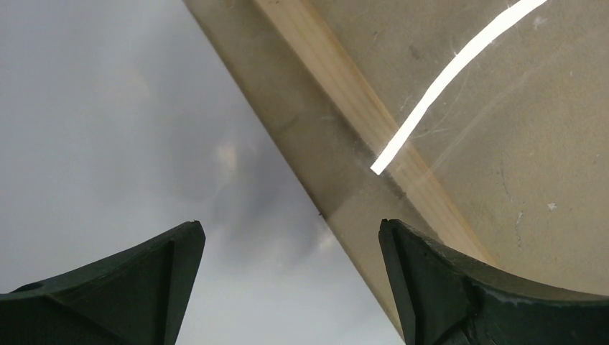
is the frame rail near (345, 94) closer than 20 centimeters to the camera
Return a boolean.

true

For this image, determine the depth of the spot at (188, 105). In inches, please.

5.9 inches

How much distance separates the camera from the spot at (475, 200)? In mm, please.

187 millimeters

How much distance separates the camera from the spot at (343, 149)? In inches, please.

6.6 inches

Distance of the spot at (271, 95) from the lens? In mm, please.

154 millimeters

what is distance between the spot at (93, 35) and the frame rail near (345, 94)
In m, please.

0.119 meters

